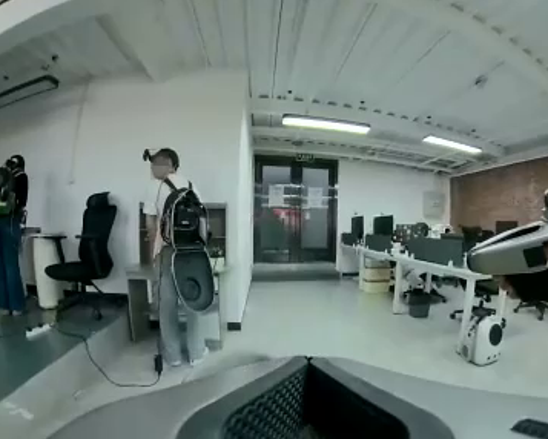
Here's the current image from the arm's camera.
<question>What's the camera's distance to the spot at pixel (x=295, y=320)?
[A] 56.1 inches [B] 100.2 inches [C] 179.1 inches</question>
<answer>B</answer>
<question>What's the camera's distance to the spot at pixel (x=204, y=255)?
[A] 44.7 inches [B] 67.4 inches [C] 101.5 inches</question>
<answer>B</answer>
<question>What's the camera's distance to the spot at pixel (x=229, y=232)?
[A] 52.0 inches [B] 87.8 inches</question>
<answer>B</answer>
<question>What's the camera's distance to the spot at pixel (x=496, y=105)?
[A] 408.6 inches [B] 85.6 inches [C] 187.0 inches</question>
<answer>B</answer>
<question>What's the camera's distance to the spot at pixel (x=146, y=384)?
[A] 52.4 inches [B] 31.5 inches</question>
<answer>A</answer>
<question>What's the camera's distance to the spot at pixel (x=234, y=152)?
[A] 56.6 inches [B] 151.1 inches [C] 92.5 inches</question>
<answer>C</answer>
